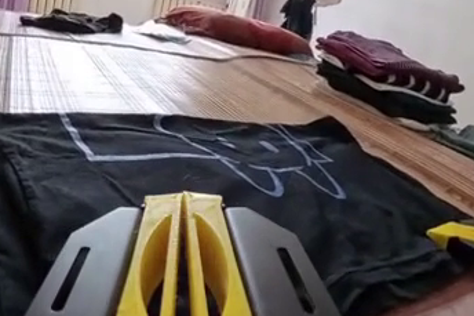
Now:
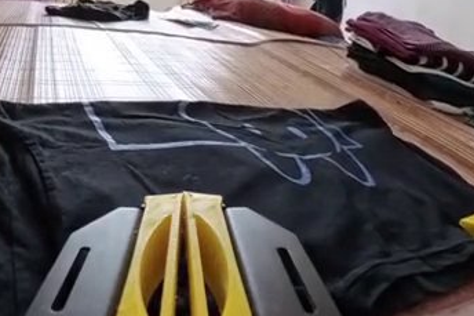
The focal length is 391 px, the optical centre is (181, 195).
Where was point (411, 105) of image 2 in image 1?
[380, 122]
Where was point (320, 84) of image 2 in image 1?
[291, 100]
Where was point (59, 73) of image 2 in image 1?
[35, 84]
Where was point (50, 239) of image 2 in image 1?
[32, 247]
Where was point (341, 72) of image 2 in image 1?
[311, 89]
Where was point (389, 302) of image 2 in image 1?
[362, 308]
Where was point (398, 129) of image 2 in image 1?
[368, 144]
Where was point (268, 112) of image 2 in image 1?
[240, 126]
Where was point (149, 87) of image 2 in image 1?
[124, 100]
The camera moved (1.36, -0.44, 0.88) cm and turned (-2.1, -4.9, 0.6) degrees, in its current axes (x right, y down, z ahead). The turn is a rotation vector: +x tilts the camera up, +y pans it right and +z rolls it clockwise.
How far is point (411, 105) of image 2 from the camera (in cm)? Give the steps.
Same point in image 1: (380, 122)
Lens distortion: too large to triangulate
Depth ≈ 106.2 cm
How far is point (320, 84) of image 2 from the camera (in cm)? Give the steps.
Same point in image 1: (291, 100)
Lens distortion: too large to triangulate
Depth ≈ 120.4 cm
